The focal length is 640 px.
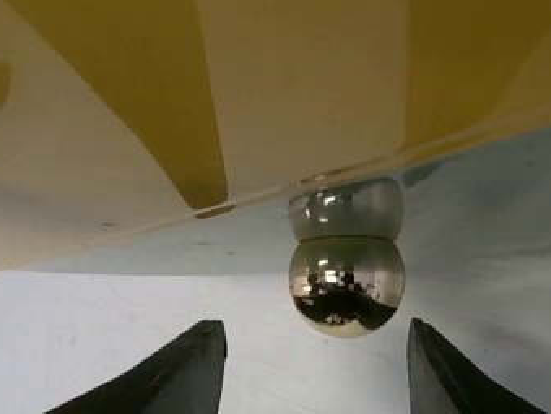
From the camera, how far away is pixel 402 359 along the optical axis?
181mm

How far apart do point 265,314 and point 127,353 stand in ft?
0.354

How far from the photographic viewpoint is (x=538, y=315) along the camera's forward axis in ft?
0.492

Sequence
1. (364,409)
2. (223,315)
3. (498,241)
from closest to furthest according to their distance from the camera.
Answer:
1. (498,241)
2. (364,409)
3. (223,315)

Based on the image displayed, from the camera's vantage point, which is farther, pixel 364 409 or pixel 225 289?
pixel 225 289

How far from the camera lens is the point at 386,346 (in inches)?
7.34

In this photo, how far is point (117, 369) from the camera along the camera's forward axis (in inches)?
12.43

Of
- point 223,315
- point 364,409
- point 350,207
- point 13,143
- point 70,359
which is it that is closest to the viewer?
point 13,143

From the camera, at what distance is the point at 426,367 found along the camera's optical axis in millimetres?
113

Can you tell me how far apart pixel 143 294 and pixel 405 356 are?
0.158 meters

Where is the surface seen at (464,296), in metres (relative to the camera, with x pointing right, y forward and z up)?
(0.051, 0.168, -0.024)

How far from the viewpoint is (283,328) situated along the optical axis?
22.3 centimetres

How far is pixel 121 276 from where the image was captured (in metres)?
0.323

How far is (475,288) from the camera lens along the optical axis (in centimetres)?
16.5

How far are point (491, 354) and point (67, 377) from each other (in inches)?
10.67

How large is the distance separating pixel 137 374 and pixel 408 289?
0.318ft

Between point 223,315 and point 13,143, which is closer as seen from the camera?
point 13,143

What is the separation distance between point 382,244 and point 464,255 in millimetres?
52

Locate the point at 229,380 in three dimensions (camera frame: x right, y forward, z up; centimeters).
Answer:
(-1.7, 24.4, -6.7)

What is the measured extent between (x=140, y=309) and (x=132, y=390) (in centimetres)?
21.0

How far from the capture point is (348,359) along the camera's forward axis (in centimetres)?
19.8

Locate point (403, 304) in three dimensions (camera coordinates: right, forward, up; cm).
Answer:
(3.8, 18.4, -2.9)

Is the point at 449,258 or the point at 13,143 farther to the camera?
the point at 449,258
